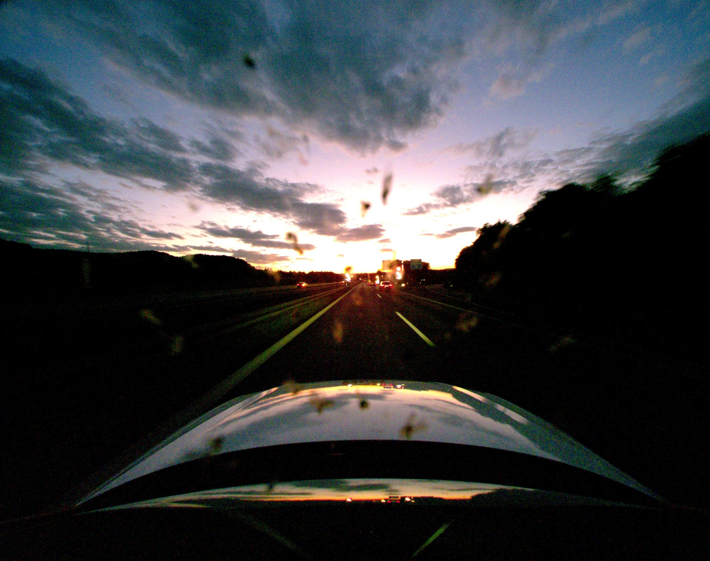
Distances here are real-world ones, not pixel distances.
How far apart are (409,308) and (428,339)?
7803mm

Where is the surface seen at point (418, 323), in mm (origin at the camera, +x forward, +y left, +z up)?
(9200, -2022, -1539)

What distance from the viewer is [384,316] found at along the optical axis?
11.1 meters

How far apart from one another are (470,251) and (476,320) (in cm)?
6375

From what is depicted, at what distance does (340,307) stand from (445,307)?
19.1 ft

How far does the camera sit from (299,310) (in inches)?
514

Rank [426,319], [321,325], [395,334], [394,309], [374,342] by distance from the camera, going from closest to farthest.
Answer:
[374,342], [395,334], [321,325], [426,319], [394,309]

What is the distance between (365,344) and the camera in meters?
6.35

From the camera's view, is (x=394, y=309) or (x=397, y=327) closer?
(x=397, y=327)

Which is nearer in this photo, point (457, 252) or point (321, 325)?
point (321, 325)

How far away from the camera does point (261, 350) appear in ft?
19.3

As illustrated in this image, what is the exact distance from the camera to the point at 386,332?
772 centimetres

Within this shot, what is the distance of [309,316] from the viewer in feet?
38.3

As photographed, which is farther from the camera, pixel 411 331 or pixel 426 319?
pixel 426 319

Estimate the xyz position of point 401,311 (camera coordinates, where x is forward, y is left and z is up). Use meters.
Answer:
(13.00, -2.05, -1.56)

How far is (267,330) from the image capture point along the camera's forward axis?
25.7 ft

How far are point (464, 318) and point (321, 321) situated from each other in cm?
559

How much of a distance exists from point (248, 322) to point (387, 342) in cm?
360

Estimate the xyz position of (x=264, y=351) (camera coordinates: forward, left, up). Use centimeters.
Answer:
(579, 209, -157)

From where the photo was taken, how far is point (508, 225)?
49.9 meters

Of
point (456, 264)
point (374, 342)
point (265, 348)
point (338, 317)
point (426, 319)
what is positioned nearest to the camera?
point (265, 348)

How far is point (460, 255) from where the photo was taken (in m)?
68.7

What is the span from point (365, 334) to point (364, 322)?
2124mm
